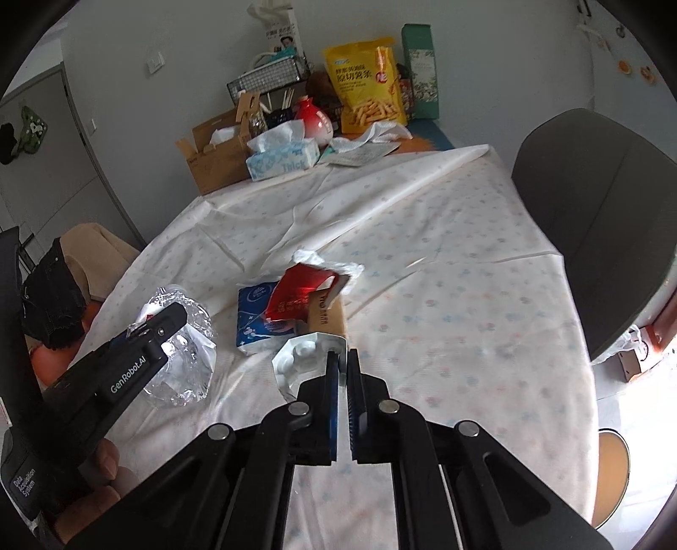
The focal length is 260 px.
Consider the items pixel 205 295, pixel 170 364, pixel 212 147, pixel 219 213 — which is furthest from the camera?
pixel 212 147

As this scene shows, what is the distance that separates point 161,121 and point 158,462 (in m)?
1.355

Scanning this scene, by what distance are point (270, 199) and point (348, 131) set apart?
40.4cm

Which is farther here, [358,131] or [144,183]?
[144,183]

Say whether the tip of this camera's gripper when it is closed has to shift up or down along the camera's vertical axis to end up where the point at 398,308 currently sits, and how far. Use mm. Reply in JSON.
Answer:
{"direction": "up", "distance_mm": 21}

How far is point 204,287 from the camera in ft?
0.974

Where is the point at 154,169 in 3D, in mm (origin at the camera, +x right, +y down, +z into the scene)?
(-985, -646, 1025)

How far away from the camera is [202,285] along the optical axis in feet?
0.987

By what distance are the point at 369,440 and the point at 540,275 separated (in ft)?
0.798

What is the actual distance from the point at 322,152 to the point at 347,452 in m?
0.579

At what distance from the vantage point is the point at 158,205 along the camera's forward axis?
1201 millimetres

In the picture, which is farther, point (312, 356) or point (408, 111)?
point (408, 111)

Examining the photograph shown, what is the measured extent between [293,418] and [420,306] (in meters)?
0.168

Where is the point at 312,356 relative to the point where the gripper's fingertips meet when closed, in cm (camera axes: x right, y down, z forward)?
(-1.4, -0.3, 0.1)

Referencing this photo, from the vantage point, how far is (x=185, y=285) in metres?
0.311

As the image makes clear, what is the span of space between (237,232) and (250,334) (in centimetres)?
22.8

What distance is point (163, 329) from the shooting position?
5.35 inches

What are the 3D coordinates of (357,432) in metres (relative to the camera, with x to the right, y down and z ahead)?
(0.006, 0.043, 0.070)

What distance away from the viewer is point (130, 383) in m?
0.080

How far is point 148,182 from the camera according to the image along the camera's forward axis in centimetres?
109.0

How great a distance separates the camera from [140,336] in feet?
0.313

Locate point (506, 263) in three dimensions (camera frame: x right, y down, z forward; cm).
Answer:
(17.0, -2.7, 22.3)

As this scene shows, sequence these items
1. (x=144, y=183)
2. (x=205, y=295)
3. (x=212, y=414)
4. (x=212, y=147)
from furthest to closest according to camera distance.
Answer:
1. (x=144, y=183)
2. (x=212, y=147)
3. (x=205, y=295)
4. (x=212, y=414)

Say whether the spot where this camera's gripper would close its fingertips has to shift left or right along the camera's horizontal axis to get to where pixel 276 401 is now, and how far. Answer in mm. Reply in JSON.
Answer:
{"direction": "left", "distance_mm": 48}

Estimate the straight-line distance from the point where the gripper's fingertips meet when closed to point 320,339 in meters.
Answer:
0.016

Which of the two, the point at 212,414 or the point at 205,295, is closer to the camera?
the point at 212,414

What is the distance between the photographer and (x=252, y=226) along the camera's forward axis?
1.226ft
